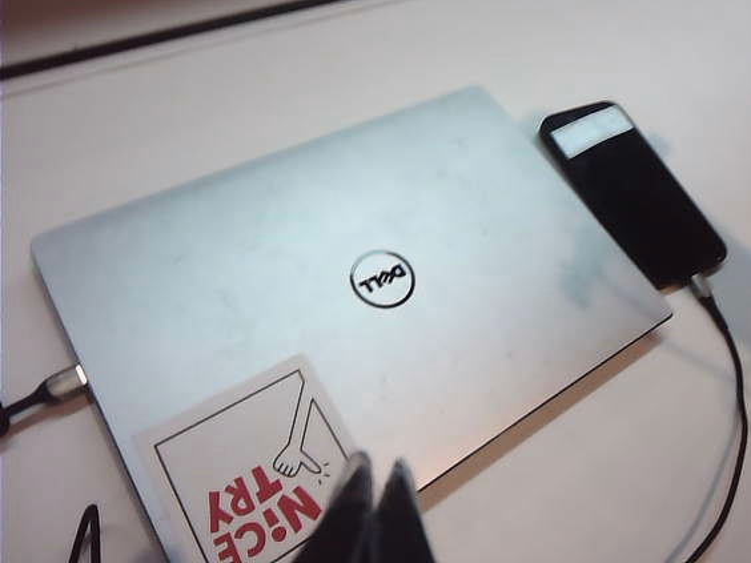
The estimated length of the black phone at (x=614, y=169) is 0.162 meters.
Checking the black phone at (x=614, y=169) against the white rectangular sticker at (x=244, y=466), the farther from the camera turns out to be the black phone.
